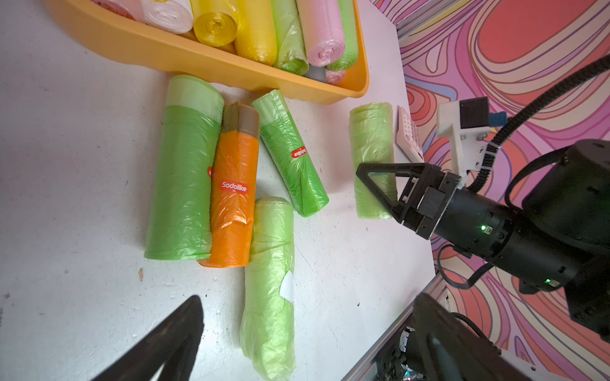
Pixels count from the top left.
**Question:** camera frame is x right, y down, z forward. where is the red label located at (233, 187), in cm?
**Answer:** (-6.6, 0.0, 19.7)

